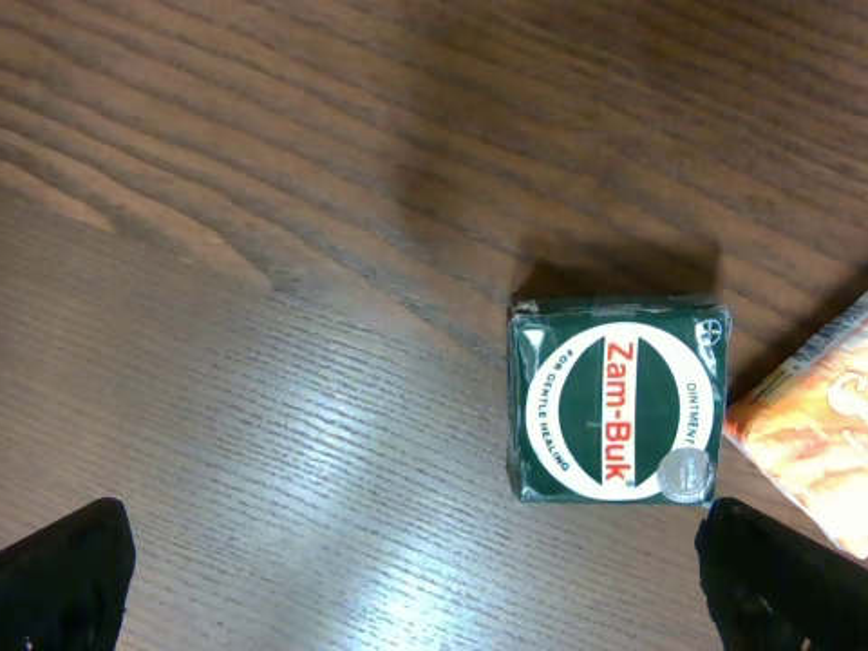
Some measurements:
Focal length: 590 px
Q: Looking at this frame, how far are the fingertips from the snack bag at [858, 425]?
1) 1.8 inches
2) 5.8 inches
3) 3.2 inches
4) 1.0 inches
A: 2
Q: Which direction, left or right, aligns the end effector with the green Zam-Buk box at [615, 360]?
1) left
2) right
A: 2
Q: How far forward of the tool tip is the green Zam-Buk box at [615, 360], along the tool axis?
1) 3.1 inches
2) 5.1 inches
A: 1
